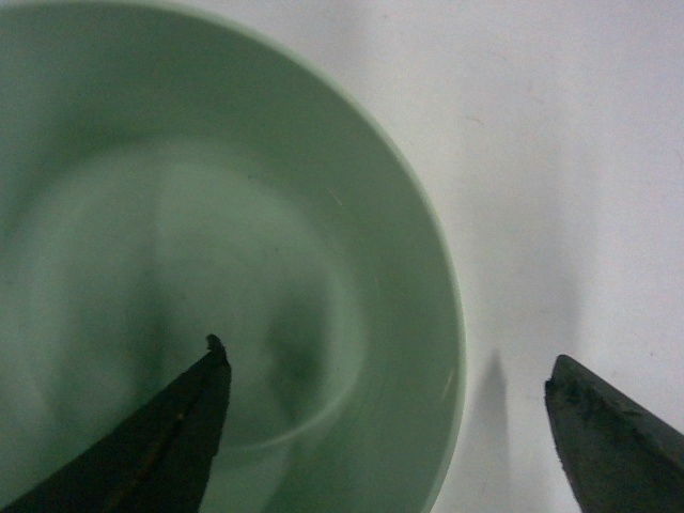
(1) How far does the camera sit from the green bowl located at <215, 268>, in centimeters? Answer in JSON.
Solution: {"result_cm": 11.3}
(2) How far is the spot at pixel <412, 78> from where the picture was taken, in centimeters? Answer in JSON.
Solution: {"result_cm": 11.7}
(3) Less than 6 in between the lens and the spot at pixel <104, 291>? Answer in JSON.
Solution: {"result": true}
